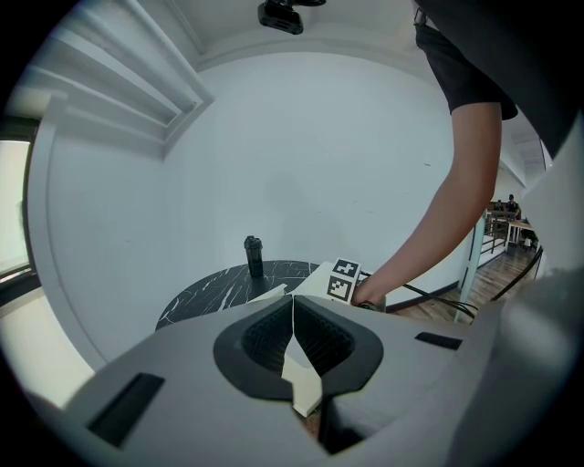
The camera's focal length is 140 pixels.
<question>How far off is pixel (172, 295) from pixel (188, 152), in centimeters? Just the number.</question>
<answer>129.1</answer>
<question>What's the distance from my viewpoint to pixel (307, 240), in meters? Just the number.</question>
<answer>0.981</answer>
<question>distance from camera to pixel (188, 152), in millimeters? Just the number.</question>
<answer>895</answer>
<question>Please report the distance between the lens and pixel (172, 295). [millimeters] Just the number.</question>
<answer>992</answer>
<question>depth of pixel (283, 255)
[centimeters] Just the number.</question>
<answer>100.5</answer>
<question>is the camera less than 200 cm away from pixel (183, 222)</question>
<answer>yes</answer>
